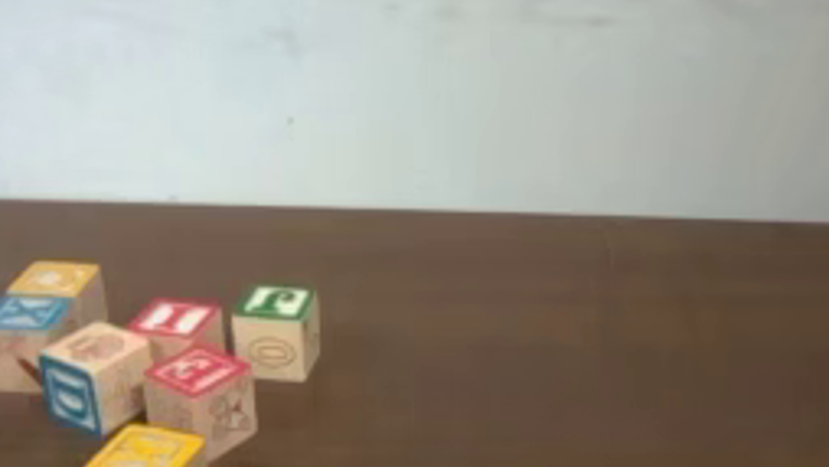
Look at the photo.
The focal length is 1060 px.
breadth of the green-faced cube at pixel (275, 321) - 3.5 centimeters
